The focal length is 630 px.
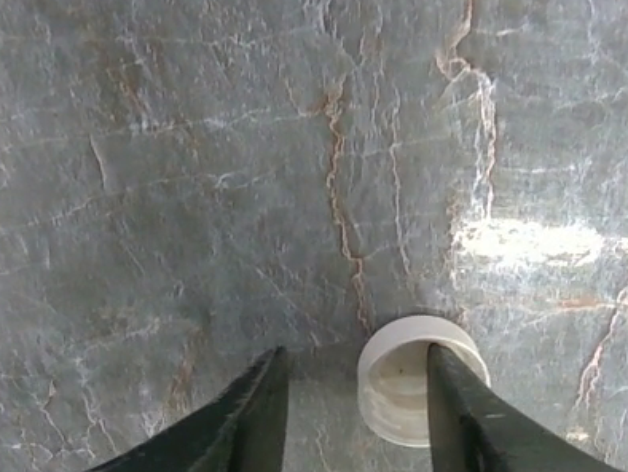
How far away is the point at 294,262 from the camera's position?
0.142 metres

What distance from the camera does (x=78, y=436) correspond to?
6.37 inches

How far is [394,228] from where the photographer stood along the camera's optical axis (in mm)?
138

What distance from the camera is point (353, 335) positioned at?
14.8 centimetres

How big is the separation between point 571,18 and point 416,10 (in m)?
0.030

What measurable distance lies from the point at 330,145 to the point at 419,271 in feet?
0.115

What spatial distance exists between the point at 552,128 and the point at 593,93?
0.034 ft

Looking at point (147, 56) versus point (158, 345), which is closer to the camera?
point (147, 56)

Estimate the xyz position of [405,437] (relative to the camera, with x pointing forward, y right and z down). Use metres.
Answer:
(0.154, 0.023, 0.051)

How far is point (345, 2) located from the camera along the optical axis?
4.81 inches

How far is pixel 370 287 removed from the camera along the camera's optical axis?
0.143 m

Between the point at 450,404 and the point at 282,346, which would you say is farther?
the point at 282,346

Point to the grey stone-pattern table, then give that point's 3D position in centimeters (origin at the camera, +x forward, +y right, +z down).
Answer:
(85, 136), at (13.4, -4.7, -2.0)

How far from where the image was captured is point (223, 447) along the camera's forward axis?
9.1 cm

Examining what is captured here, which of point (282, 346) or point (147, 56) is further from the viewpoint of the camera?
point (282, 346)

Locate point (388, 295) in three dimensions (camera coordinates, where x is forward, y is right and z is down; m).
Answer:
(0.144, 0.017, 0.014)

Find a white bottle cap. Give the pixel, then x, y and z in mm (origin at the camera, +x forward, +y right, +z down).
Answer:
(407,378), at (151, 23, 35)

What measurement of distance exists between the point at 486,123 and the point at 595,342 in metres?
0.061

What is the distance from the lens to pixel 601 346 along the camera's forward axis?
14.6 cm
